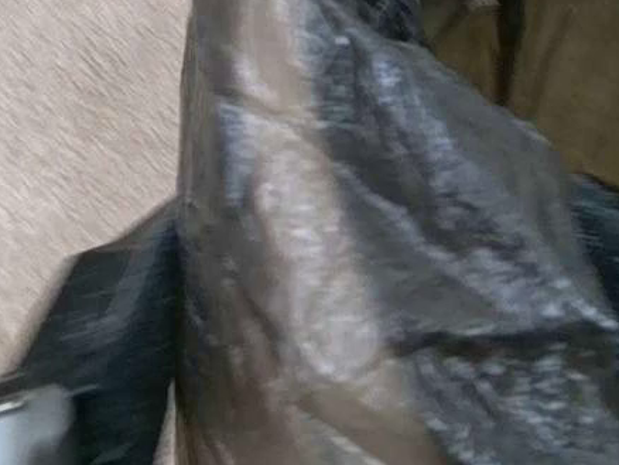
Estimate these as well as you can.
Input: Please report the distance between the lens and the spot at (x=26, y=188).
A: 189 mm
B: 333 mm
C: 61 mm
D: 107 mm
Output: B
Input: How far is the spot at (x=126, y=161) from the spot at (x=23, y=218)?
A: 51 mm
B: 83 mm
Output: A
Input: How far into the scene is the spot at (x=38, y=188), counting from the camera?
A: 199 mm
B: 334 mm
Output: B
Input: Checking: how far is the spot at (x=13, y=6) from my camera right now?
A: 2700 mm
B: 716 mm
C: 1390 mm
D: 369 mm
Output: D
